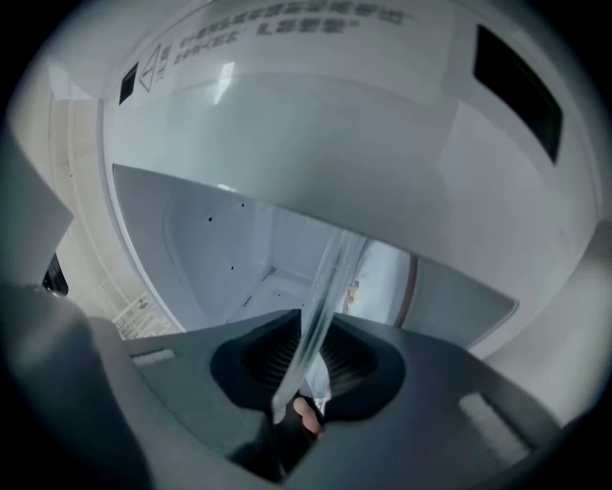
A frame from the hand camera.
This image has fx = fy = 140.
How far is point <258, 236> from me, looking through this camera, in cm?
approx. 29.4 centimeters
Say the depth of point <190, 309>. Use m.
approx. 0.139 meters
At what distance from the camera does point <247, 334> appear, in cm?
approx. 6.3 centimeters
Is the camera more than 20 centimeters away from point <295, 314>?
nope
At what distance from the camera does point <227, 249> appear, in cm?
approx. 20.9 centimeters
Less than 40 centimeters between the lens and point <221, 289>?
yep
